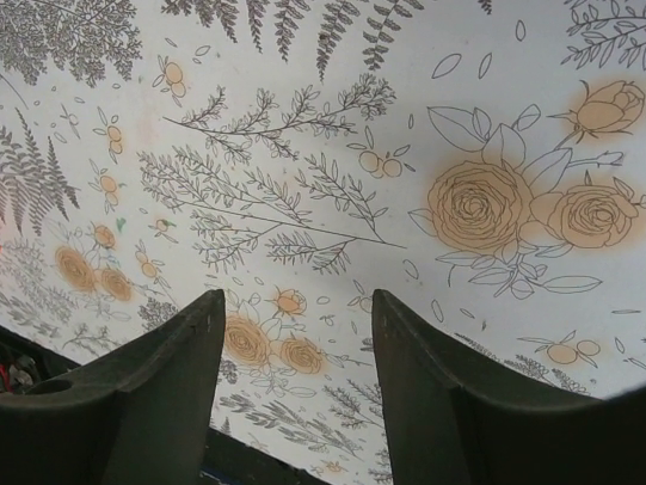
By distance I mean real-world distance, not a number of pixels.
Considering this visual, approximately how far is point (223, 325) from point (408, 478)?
0.236 feet

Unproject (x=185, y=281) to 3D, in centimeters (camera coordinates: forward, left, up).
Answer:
(29.3, 8.7, -2.5)

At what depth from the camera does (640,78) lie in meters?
0.152

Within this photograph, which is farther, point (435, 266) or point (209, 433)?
point (209, 433)

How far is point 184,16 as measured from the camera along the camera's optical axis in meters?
0.206

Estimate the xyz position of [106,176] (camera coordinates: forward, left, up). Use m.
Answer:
(0.278, 0.131, 0.040)

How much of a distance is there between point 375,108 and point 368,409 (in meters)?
0.177

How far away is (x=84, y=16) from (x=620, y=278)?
0.888 feet

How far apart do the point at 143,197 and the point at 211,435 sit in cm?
20.9

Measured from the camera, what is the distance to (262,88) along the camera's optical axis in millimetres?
208

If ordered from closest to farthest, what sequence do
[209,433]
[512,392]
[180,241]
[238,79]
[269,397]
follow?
[512,392] → [238,79] → [180,241] → [269,397] → [209,433]

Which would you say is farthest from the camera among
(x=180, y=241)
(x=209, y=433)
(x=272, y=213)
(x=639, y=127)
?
(x=209, y=433)

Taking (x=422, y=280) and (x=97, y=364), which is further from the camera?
(x=422, y=280)

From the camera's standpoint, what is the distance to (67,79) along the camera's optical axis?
0.830ft

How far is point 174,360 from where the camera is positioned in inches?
3.57

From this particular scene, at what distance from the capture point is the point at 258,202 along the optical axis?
0.239 m

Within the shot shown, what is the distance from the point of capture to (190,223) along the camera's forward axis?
26.7cm

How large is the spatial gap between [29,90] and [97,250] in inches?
4.31

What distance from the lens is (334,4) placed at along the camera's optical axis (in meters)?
0.178

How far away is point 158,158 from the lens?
0.253 m

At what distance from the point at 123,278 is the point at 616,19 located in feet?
0.994

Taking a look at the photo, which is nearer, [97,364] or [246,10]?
[97,364]

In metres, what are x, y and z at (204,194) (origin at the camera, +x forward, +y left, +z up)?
(0.252, 0.064, 0.026)
